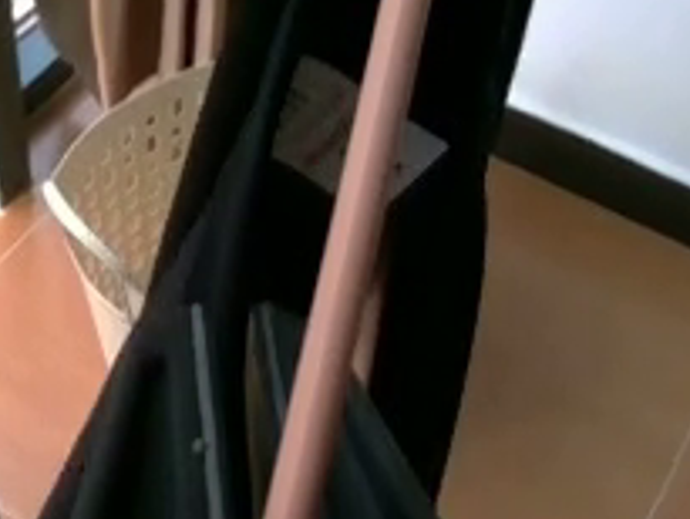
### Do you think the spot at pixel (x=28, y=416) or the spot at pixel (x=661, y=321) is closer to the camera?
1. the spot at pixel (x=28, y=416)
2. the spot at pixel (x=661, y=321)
1

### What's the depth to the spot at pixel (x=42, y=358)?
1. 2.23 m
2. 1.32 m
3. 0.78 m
2

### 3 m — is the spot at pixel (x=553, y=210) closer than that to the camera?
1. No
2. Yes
2

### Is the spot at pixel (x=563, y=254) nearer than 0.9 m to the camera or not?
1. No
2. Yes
1

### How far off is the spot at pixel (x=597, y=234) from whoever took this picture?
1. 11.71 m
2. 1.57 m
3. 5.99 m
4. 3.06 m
2

